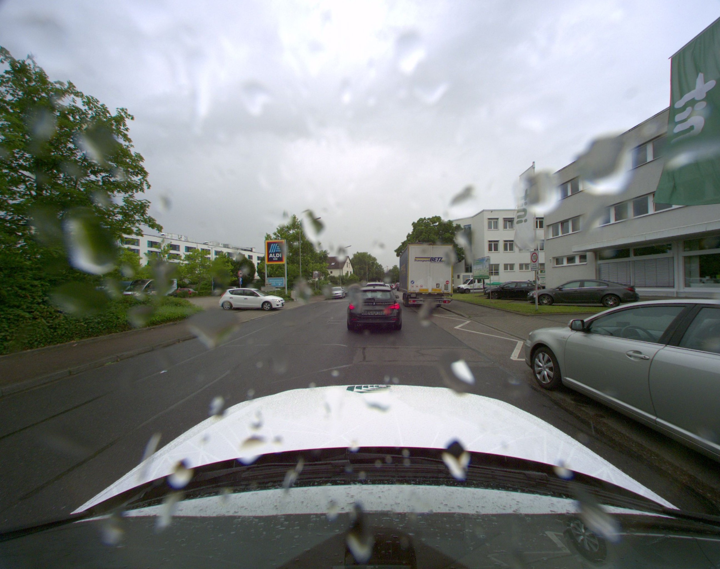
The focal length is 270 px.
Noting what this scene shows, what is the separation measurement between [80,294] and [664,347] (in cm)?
1307

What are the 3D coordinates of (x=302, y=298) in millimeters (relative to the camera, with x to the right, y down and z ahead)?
(-6902, 1672, 29549)

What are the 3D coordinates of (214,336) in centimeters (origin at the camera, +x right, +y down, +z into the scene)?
(-515, 179, 918)

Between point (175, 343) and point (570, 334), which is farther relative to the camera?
point (175, 343)

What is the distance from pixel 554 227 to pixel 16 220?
3762cm

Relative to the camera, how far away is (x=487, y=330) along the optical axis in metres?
9.12

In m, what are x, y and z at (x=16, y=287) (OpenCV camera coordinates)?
(-8.87, 0.12, 6.86)

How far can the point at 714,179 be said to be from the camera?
594cm

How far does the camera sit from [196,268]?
43.2 meters

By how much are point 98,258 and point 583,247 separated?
30.3 meters

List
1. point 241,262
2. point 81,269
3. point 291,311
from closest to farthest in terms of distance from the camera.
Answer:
point 81,269 < point 291,311 < point 241,262

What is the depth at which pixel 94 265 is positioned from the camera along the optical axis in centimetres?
862

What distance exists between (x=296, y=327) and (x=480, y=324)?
23.0ft

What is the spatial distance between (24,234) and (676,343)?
1693 centimetres

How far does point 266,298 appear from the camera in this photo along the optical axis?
1787 cm

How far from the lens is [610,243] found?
19940 millimetres

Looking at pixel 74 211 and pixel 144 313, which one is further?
pixel 144 313

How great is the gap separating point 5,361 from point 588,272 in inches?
1322

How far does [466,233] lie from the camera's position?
158ft

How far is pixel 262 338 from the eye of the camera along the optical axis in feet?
26.1

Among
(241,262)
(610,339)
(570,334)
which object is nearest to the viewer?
(610,339)

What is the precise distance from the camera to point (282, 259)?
91.3ft

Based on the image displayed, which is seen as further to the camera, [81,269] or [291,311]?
[291,311]
